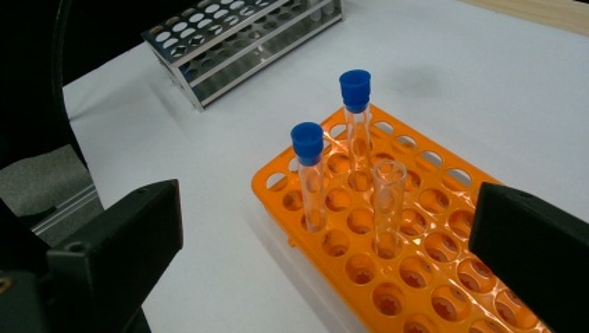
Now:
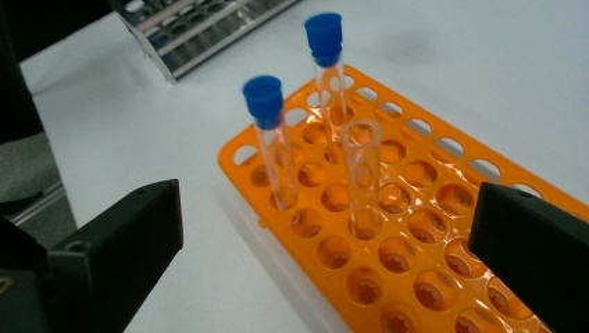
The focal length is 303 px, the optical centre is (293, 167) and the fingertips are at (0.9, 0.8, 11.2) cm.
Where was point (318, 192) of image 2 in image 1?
[345, 216]
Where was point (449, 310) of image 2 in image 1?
[463, 320]
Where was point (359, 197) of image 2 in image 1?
[382, 221]
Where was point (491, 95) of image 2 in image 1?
[494, 127]
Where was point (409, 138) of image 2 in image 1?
[422, 168]
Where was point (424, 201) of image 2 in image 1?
[438, 225]
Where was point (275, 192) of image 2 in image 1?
[307, 215]
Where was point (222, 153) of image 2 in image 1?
[255, 179]
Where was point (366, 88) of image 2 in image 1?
[383, 122]
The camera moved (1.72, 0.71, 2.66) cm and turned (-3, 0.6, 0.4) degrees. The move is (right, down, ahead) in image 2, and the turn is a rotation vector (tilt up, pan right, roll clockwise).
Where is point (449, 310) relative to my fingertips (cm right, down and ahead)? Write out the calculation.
In image 1: (463, 320)
Lens distortion: small
With the camera's turn undone = (463, 320) rotated by (3, -0.6, -0.4) degrees = (456, 299)
Shift in y = 299 − 310 = -11 px
Pixels from centre = 299 − 167 = 132 px
Depth = (focal length × move down − pixels from centre × move ahead) ÷ shift = (303 × 0.71 − 132 × 2.66) ÷ (-11) = (215.13 − 351.12) ÷ (-11) = -135.99 ÷ (-11) = 12.4 cm
Right of the camera = (x − centre x) × depth ÷ focal length = (449 − 293) × 12.4 ÷ 303 = 6.4 cm
Down from the camera = (y − centre y) × depth ÷ focal length = (310 − 167) × 12.4 ÷ 303 = 5.9 cm
From the fingertips = (right, down, depth) − fingertips = (6.4, 5.9, 12.4) − (0.9, 0.8, 11.2) = (5.5, 5.1, 1.2) cm
Between the fingers? no
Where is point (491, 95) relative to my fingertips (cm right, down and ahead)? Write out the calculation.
In image 1: (494, 127)
Lens distortion: small
With the camera's turn undone = (494, 127) rotated by (3, -0.6, -0.4) degrees = (491, 110)
Shift in y = 110 − 95 = 15 px
Pixels from centre = 110 − 167 = -57 px
Depth = (focal length × move down − pixels from centre × move ahead) ÷ shift = (303 × 0.71 − (-57) × 2.66) ÷ 15 = (215.13 − (-151.62)) ÷ 15 = 366.75 ÷ 15 = 24.4 cm
Right of the camera ≈ 16.1 cm
Down from the camera ≈ -5.9 cm
From the fingertips = (right, down, depth) − fingertips = (16.1, -5.9, 24.4) − (0.9, 0.8, 11.2) = (15.2, -6.7, 13.2) cm
Between the fingers? no
